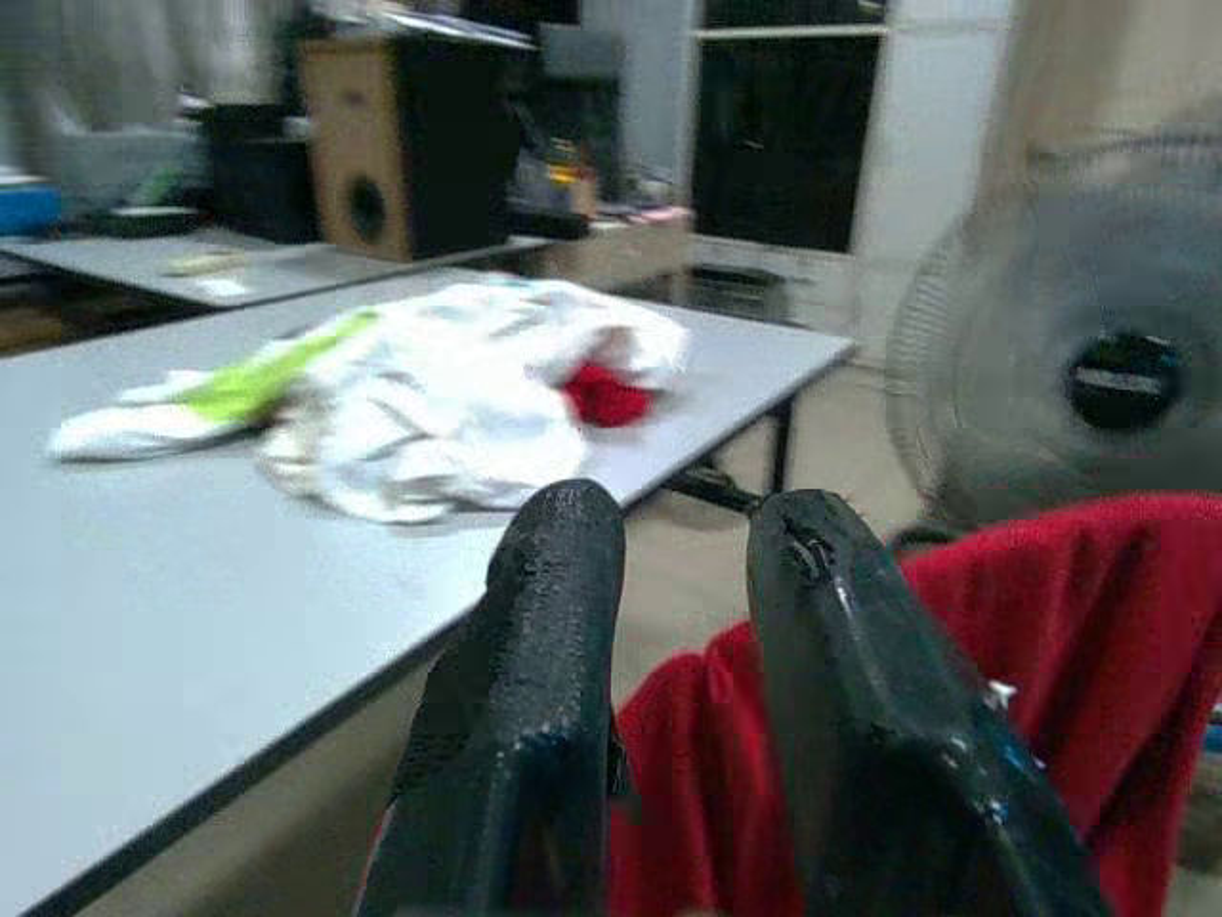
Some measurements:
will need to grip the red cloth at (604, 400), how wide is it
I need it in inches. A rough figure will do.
About 3in
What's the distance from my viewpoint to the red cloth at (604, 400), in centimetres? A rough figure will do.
About 69cm
